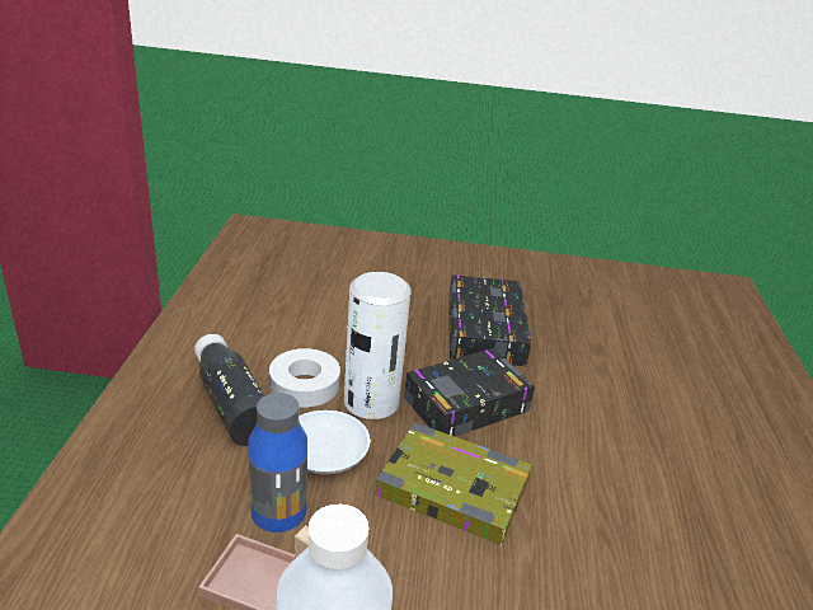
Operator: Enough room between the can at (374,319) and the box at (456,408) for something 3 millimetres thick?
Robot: Yes.
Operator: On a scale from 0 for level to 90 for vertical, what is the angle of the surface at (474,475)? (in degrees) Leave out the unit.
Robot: 0
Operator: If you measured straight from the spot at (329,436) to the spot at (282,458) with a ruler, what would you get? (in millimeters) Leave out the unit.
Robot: 131
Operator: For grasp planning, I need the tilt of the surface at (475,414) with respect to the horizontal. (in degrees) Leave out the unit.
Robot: 90
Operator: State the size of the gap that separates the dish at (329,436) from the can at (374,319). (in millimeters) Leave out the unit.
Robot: 13
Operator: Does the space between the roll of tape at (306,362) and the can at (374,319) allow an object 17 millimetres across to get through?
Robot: No.
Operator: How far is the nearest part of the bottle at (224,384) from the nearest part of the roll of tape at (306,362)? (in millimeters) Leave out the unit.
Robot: 18
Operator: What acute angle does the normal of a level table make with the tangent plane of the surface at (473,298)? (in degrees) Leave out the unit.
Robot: 90
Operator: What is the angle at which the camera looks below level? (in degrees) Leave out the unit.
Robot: 32
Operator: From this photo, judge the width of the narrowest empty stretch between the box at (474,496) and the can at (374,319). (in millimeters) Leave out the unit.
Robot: 32
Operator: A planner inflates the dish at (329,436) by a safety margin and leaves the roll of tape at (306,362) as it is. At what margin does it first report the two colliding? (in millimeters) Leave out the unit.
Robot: 24
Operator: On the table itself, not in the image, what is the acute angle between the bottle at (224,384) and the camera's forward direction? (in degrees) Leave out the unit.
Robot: 32
